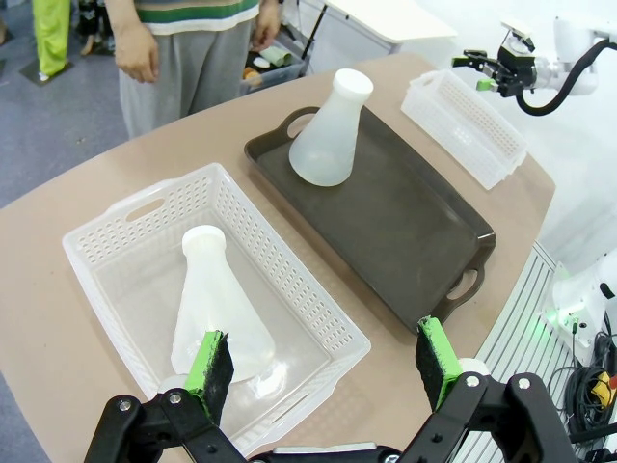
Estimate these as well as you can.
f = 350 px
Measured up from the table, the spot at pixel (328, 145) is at 7.4 centimetres.
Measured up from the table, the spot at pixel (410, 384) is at 0.0 centimetres.
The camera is 40.5 centimetres above the table.
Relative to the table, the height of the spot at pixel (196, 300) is 6.9 centimetres.
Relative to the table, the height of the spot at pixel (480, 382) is 32.2 centimetres.
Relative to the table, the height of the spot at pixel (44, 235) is 0.0 centimetres.
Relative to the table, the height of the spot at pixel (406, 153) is 2.0 centimetres.
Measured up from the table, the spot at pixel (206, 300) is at 7.0 centimetres.
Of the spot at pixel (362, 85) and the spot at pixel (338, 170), the spot at pixel (338, 170) is lower.
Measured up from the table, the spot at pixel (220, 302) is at 6.8 centimetres.
